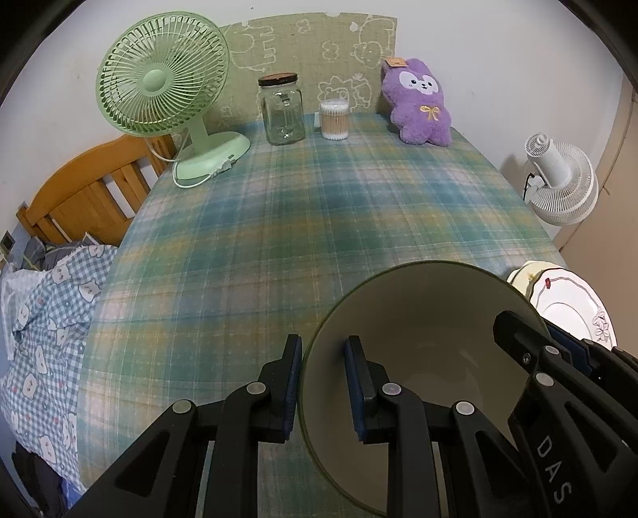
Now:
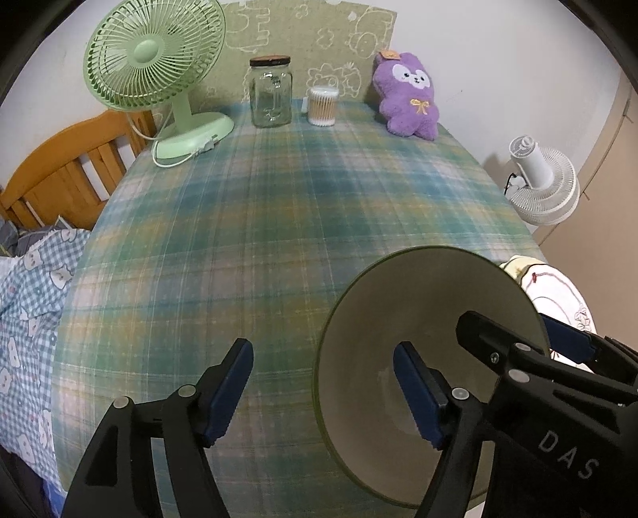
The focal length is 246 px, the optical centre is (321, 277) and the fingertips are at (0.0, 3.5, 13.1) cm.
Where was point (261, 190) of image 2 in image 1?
[277, 207]
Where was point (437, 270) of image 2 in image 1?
[431, 284]
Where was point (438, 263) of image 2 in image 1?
[429, 276]
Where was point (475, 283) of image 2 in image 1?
[470, 293]
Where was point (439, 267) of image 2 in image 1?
[431, 279]
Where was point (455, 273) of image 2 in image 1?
[450, 286]
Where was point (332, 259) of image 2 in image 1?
[343, 273]
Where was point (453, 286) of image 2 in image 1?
[447, 298]
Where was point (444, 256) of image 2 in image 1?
[435, 268]
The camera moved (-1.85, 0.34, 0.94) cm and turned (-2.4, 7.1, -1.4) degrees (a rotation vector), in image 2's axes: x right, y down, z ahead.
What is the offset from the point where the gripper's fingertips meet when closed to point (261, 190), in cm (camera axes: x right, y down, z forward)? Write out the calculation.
Match in image 1: (277, 207)
Lens distortion: too large to triangulate
Depth by eye ≈ 28.5 cm
Right of the camera ≈ -7.5 cm
Down from the camera ≈ -10.8 cm
Offset = (right, down, depth) - fingertips = (-7.5, -10.8, 28.5) - (0.0, 3.5, 13.1) = (-7.5, -14.3, 15.4) cm
If I closed now, would that point be between the fingertips? no
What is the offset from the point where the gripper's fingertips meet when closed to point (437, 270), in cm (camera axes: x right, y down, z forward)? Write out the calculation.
Match in image 1: (431, 284)
Lens distortion: small
With the camera's turn undone = (431, 284) rotated by (2.4, -7.1, 1.4) degrees = (396, 276)
Parallax in x = 396 - 437 = -41 px
Pixels from centre = 396 - 321 = 75 px
Depth = (focal length × move right - pixels from centre × move ahead) / parallax = (246 × (-1.85) - 75 × 0.94) / (-41) = (-455.1 - 70.5) / (-41) = -525.6 / (-41) = 12.8 cm
Right of the camera ≈ 6.5 cm
Down from the camera ≈ -0.4 cm
Offset = (right, down, depth) - fingertips = (6.5, -0.4, 12.8) - (0.0, 3.5, 13.1) = (6.5, -3.9, -0.3) cm
If I closed now, would that point be between the fingertips? no
